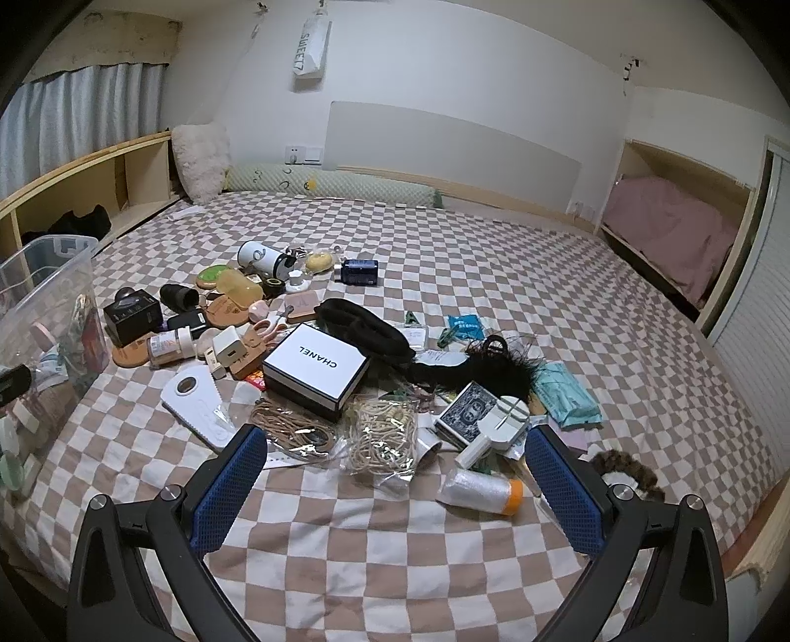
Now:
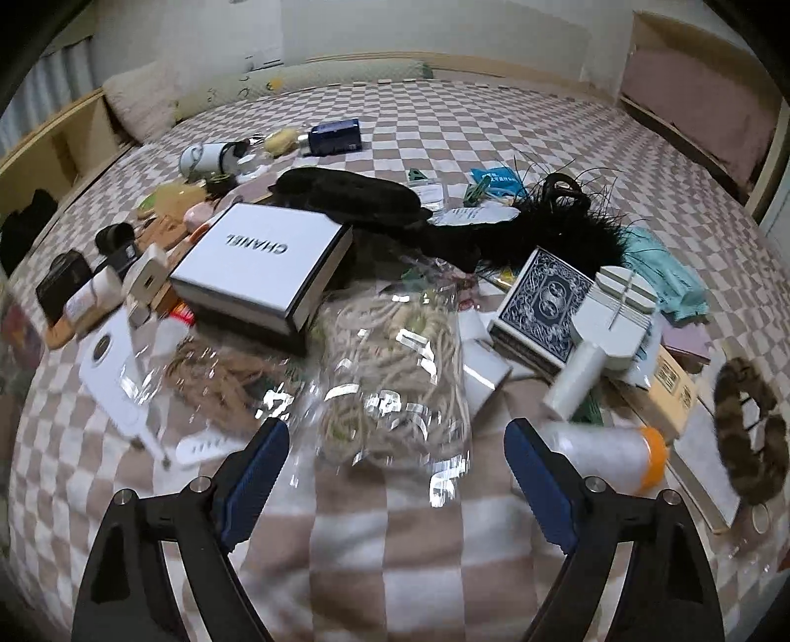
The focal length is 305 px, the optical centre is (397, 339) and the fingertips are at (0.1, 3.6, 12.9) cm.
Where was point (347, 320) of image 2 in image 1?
[366, 409]
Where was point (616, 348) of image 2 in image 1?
[498, 438]
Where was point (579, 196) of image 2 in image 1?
[505, 351]
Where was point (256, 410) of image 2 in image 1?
[311, 445]
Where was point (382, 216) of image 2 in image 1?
[388, 357]
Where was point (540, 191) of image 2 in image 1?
[480, 347]
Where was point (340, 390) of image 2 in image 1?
[363, 439]
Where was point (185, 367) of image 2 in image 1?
[262, 415]
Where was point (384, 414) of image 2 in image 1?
[380, 451]
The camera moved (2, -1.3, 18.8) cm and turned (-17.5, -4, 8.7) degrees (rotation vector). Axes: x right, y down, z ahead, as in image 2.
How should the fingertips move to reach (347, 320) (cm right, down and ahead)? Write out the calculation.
Match in image 1: (366, 409)
Lens distortion: small
With the camera's turn undone = (366, 409) rotated by (17.5, 4, -8.7) degrees = (392, 317)
Disparity in x = 392 − 347 = 45 px
Pixels from centre = 392 − 397 = -5 px
Depth = (focal length × move right − pixels from centre × move ahead) ÷ disparity = (305 × 2 − (-5) × 18.8) ÷ 45 = (610 − (-94)) ÷ 45 = 704 ÷ 45 = 15.6 cm
Right of the camera = (x − centre x) × depth ÷ focal length = (347 − 397) × 15.6 ÷ 305 = -2.6 cm
Down from the camera = (y − centre y) × depth ÷ focal length = (320 − 339) × 15.6 ÷ 305 = -1.0 cm
Offset = (right, down, depth) − fingertips = (-2.6, -1.0, 15.6) − (0.1, 3.6, 12.9) = (-2.7, -4.6, 2.7) cm
Between the fingers? no
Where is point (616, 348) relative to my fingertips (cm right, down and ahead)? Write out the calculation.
Match in image 1: (498, 438)
Lens distortion: too large to triangulate
Depth by eye ≈ 14.2 cm
Right of the camera ≈ 12.6 cm
Down from the camera ≈ 0.5 cm
Offset = (right, down, depth) − fingertips = (12.6, 0.5, 14.2) − (0.1, 3.6, 12.9) = (12.5, -3.1, 1.3) cm
Between the fingers? no
